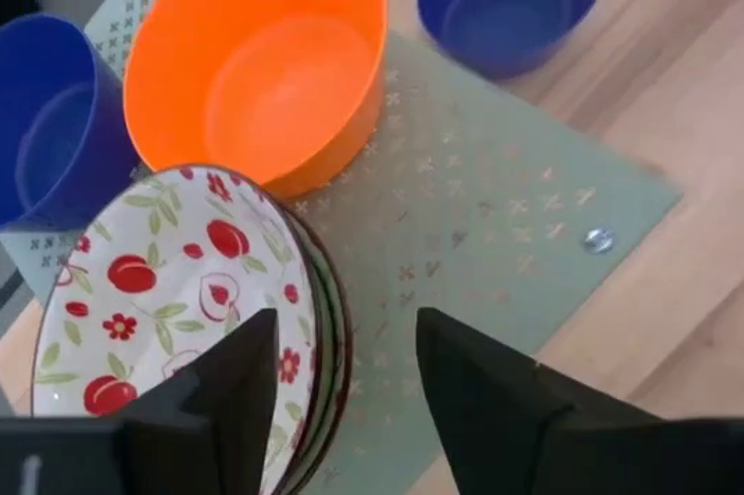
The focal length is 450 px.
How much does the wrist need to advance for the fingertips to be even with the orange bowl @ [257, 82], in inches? About 5.9 in.
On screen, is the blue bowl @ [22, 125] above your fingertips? Yes.
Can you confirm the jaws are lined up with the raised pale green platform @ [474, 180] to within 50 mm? No.
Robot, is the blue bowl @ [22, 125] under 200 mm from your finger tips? No.
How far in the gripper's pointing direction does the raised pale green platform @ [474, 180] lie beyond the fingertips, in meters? About 0.091 m.
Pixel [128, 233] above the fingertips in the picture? Yes.
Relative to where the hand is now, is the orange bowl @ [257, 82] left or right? Left.
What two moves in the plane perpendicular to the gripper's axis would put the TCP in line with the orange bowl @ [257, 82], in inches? 1.5 in to the left, 2.3 in up.
